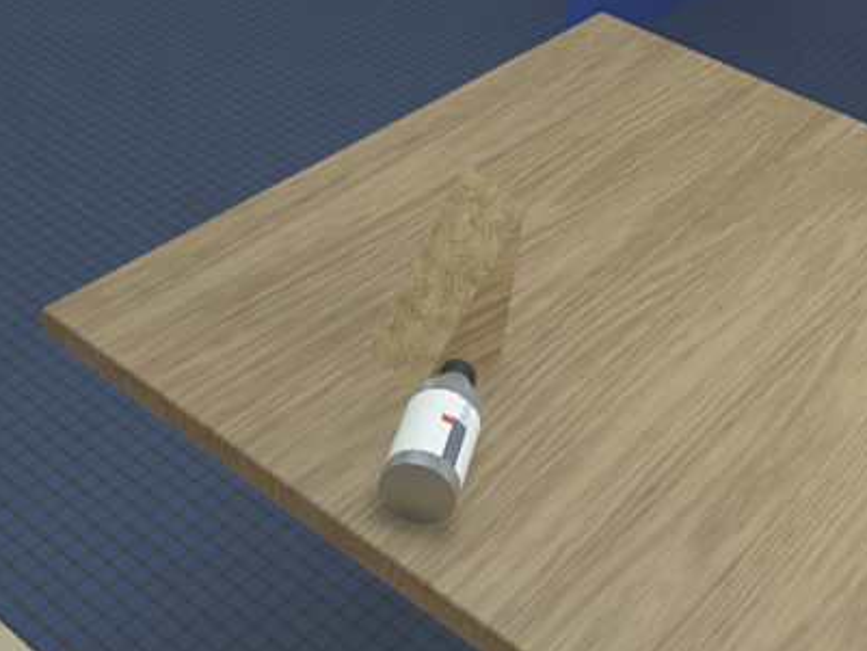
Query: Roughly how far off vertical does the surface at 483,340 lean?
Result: 0 deg.
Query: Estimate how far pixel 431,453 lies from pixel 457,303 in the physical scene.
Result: 0.160 meters.
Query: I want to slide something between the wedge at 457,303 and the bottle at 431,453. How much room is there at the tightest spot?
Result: 0.008 meters.
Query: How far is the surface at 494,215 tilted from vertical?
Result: 30 deg.
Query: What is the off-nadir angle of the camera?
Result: 51 deg.
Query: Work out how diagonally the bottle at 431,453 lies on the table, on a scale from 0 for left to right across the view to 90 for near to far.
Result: 76 deg.
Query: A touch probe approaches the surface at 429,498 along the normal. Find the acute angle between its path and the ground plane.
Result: 0 deg.
